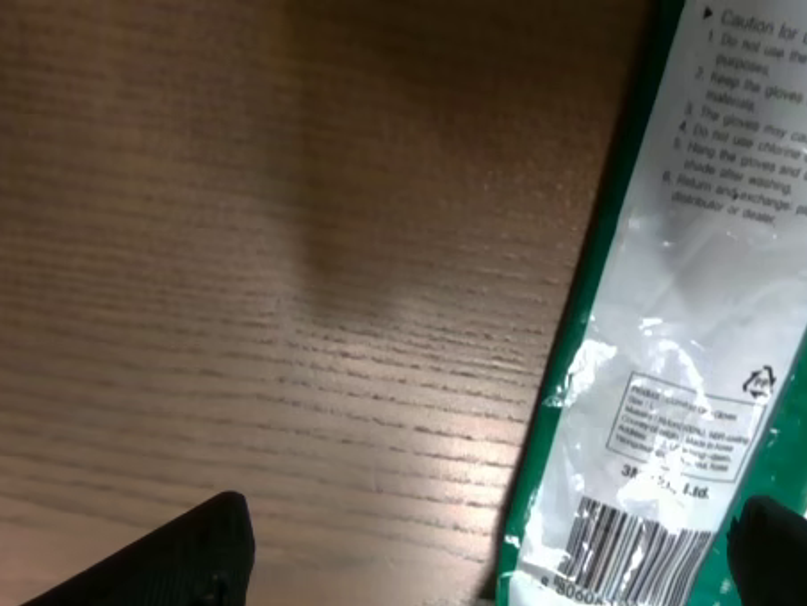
the barcode at (633,562) lateral offset from the fingertips (inches): right by 1.6
end effector advance needed to reach the barcode at (633,562) (inches): 1.7
